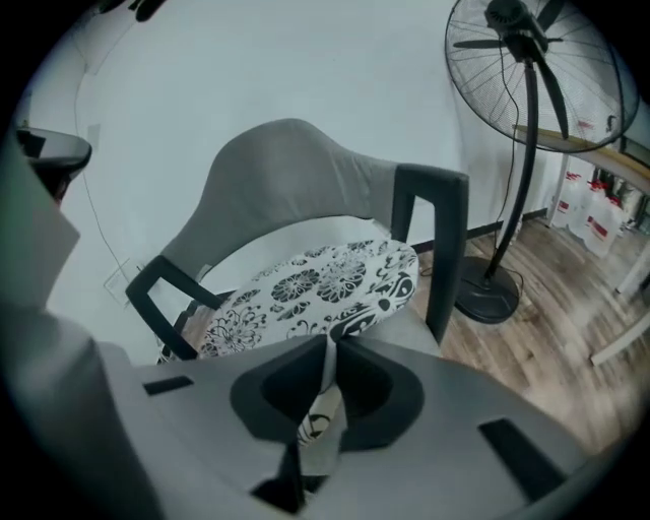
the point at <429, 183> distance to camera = 130 millimeters.
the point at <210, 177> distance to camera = 301 millimeters.
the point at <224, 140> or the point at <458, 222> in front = The point at <458, 222>.
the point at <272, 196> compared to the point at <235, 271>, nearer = The point at <272, 196>.
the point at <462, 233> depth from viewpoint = 108 millimeters.
